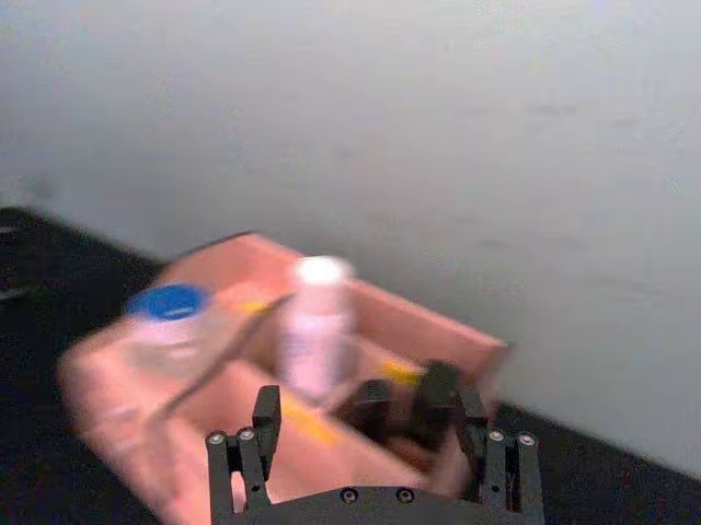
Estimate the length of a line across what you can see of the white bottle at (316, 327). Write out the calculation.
True size ~ 10.2 cm
Edge pixels: (308, 400), (324, 256)
Size in the image = sqrt((324 - 308)**2 + (400 - 256)**2) = 145 px
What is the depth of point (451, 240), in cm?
41.5
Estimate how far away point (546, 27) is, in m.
0.314
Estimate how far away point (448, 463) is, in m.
0.249
